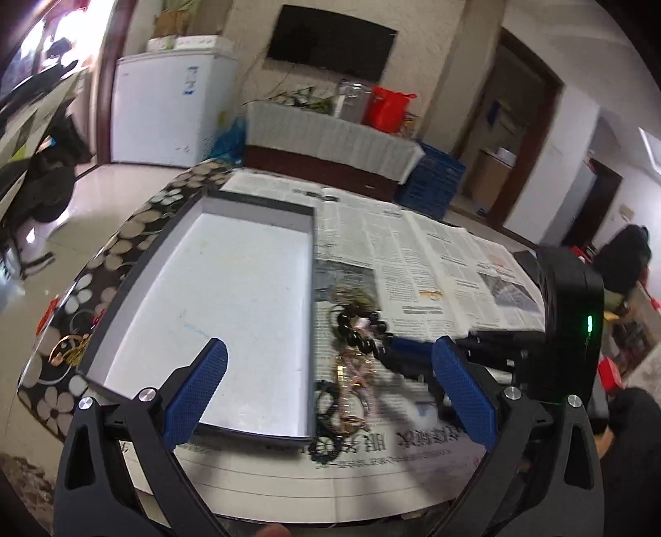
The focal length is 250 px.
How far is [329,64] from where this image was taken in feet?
4.81

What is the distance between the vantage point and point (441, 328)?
0.974 feet

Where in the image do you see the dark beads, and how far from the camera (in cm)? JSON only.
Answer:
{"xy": [355, 326], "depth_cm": 25.0}

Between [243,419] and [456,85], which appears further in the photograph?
[456,85]

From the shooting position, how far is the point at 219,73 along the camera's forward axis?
1185 mm

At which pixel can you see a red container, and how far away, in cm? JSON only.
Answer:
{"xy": [386, 110], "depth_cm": 144.0}

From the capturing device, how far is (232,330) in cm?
22.2

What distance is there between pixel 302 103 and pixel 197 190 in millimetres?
1595

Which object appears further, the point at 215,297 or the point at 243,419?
the point at 215,297

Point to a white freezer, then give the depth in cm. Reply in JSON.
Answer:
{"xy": [165, 112], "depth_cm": 116.7}

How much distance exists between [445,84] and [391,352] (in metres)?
2.25

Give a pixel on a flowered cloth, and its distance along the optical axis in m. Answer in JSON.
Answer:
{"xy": [124, 244], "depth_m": 0.260}

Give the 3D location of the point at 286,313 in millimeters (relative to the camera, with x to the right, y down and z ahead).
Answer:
(-41, 43, 256)

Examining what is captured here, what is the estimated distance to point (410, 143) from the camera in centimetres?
152.7

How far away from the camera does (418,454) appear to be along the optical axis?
0.553 ft

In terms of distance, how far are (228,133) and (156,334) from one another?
1935 millimetres

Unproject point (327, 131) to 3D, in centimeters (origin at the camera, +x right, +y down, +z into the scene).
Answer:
(0.8, -93.6, 152.1)

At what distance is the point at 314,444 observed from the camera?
16.4 cm

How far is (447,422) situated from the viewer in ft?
0.65

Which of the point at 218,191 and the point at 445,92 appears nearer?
the point at 218,191

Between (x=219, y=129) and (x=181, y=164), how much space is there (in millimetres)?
431
